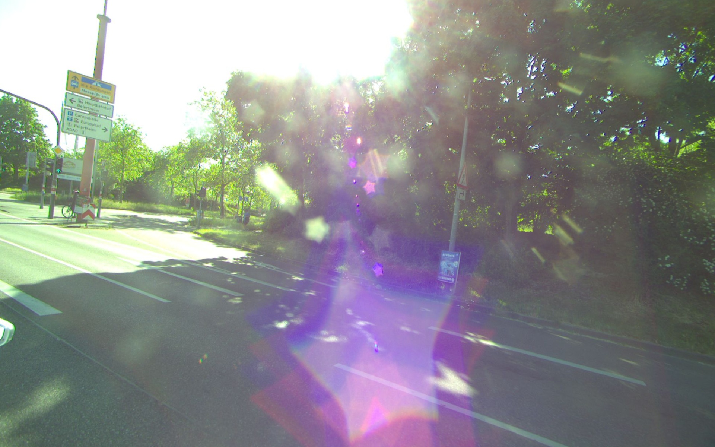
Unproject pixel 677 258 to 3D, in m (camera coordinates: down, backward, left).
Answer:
(0.70, -10.70, -9.28)

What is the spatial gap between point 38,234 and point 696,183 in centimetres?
2168

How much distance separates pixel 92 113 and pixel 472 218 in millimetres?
19485

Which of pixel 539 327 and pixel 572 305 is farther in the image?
pixel 572 305

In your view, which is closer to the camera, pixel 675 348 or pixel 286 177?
pixel 675 348

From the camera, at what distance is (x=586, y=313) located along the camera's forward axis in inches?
386

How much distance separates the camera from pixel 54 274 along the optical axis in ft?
22.4

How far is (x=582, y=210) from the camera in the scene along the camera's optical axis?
1322 centimetres

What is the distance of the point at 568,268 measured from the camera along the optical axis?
12.6 meters

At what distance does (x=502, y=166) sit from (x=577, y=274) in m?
4.45

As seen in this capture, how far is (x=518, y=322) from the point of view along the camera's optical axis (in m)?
8.64

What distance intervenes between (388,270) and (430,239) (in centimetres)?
223

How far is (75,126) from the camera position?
17927mm

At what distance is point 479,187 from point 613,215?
4.51 meters

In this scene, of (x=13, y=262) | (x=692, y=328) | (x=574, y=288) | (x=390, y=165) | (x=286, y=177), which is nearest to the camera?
(x=13, y=262)

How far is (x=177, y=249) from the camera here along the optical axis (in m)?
13.5

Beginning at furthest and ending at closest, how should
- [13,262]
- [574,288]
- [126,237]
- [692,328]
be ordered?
1. [126,237]
2. [574,288]
3. [692,328]
4. [13,262]

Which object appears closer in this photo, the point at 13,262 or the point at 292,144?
the point at 13,262

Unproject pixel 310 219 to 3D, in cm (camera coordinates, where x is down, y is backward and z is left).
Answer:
(-75, -2012, 268)

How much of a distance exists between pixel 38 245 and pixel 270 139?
10.9 metres

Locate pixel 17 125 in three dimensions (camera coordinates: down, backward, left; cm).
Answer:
(-1619, -5724, 5323)

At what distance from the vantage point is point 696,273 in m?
10.7

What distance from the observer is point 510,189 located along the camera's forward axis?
12.0 meters
